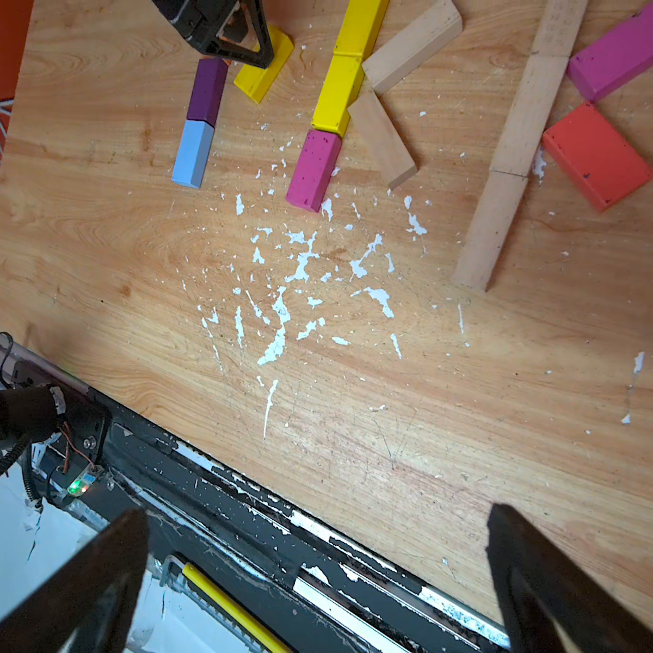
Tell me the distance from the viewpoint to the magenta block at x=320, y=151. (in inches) About 12.3 inches
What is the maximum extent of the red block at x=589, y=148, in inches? About 2.4 inches
